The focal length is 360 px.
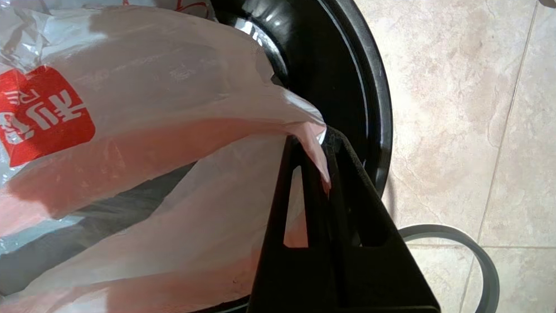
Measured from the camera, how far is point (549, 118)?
19.36 inches

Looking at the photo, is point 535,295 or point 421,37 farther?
point 535,295

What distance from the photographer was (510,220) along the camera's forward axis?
0.54 metres

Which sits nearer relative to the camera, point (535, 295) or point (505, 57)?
point (505, 57)

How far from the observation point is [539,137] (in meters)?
0.50

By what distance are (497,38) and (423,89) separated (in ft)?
0.38

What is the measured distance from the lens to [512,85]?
0.47 metres

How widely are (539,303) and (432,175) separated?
31.5cm

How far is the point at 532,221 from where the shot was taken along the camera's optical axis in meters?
0.54

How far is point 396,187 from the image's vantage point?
0.51m

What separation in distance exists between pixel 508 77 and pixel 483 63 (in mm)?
43

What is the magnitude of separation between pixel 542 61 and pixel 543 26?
4.5cm

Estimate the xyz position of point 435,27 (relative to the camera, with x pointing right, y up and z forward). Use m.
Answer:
(0.199, 0.163, 0.446)

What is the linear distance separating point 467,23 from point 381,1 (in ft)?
0.39

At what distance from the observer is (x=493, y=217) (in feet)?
1.74

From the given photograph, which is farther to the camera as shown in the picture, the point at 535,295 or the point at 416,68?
the point at 535,295

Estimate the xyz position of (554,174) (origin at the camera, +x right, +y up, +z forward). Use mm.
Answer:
(408, -27, 518)

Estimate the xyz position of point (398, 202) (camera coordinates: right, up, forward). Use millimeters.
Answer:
(173, -66, 514)

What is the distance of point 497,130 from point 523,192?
0.11 metres

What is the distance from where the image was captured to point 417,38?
448 millimetres

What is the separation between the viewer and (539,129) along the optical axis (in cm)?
49.6
